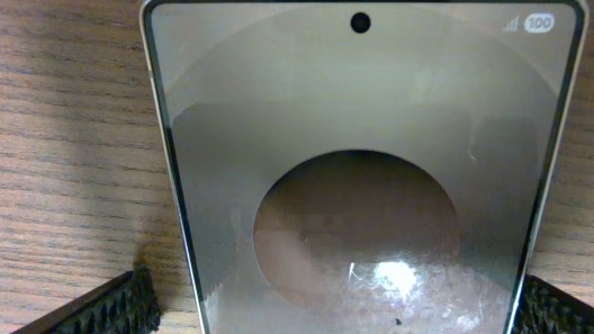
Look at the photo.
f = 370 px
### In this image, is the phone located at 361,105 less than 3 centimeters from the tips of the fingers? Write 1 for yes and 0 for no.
0

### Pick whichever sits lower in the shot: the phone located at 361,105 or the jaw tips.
the jaw tips

